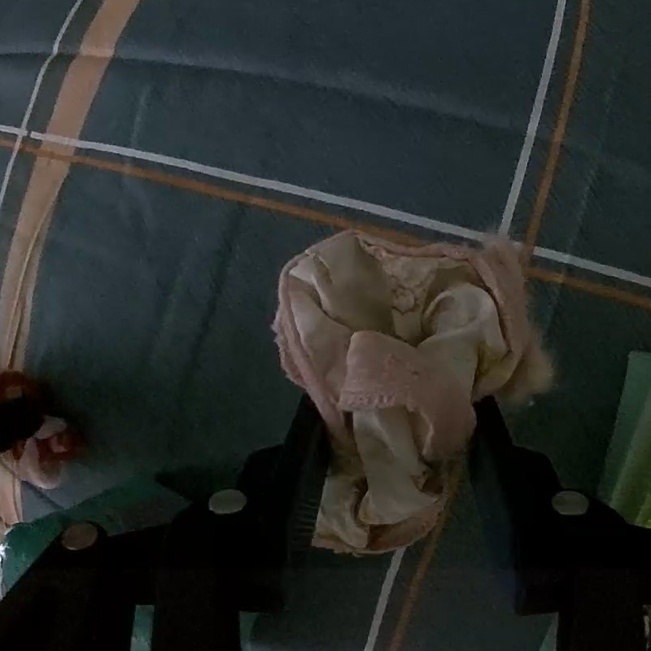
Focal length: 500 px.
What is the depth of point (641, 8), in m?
0.168
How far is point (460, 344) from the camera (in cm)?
10.8
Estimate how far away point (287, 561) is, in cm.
7.0
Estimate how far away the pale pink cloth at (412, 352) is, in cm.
11.5
